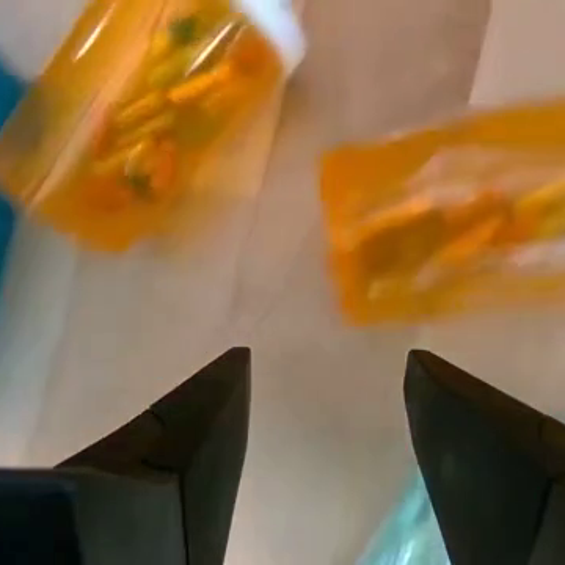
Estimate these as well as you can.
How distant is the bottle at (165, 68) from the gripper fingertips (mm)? 75 mm.
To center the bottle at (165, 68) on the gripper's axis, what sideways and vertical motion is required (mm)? Left 36 mm, up 63 mm.
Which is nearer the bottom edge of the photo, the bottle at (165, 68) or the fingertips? The fingertips.
